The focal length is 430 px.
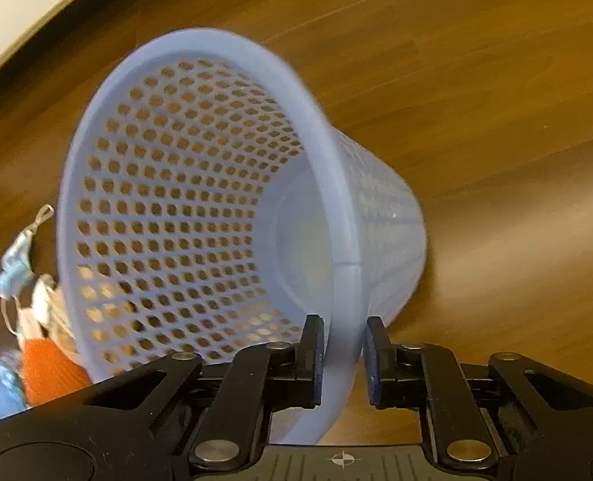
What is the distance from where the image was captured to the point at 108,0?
2.470 feet

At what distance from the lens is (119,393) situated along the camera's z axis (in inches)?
3.08

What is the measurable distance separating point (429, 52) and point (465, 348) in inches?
13.03

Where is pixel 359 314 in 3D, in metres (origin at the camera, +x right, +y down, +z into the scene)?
(0.019, 0.022, 0.126)

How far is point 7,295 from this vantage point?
63.4 centimetres

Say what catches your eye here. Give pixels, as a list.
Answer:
- tilted basket (206, 195)

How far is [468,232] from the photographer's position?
1.266 feet

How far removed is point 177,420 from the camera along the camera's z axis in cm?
7.4

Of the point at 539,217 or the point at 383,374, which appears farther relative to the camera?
the point at 539,217

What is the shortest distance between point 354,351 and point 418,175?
1.067 ft

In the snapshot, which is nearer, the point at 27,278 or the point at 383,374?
the point at 383,374

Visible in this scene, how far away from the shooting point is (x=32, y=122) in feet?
2.412

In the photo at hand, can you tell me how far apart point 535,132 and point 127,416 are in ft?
1.445

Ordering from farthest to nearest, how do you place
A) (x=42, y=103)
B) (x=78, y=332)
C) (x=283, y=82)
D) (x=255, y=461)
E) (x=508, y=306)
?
(x=42, y=103) > (x=508, y=306) > (x=78, y=332) > (x=283, y=82) > (x=255, y=461)

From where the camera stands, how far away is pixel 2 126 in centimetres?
79.9

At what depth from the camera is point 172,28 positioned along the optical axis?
0.628 meters

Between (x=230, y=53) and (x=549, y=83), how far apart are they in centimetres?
40.0

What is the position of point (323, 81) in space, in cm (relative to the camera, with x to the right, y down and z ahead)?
(3.0, -19.0, 49.0)
